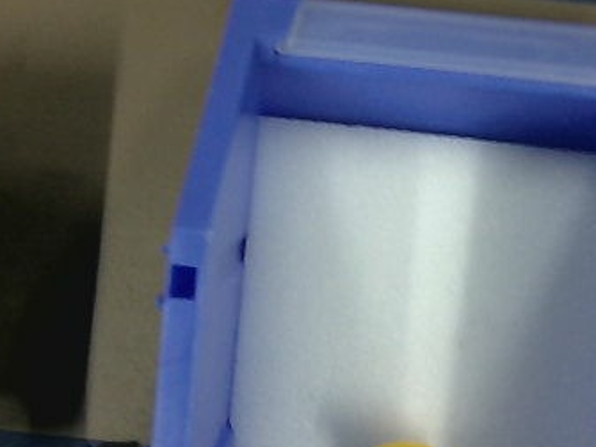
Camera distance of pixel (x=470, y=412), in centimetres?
36.4cm or so.
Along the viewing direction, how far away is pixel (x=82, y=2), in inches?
I'd say 15.4in.
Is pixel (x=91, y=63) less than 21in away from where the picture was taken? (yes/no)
yes
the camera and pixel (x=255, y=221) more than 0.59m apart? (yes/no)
no
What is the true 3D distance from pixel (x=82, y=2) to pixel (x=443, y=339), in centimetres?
Roughly 22.9cm.
